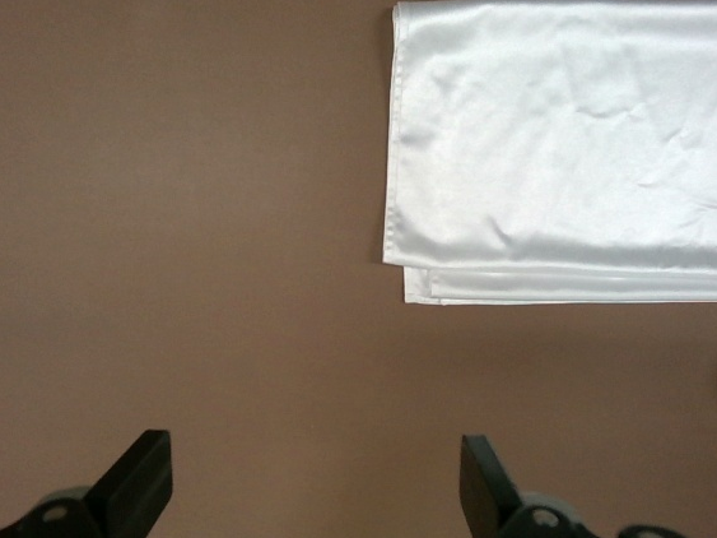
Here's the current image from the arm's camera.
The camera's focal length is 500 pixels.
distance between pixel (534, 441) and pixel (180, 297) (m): 0.49
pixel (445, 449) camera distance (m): 0.64
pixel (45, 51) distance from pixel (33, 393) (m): 0.43
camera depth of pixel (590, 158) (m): 0.60
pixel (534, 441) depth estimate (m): 0.64
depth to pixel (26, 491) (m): 0.64
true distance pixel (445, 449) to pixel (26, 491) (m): 0.56
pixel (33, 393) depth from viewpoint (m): 0.63
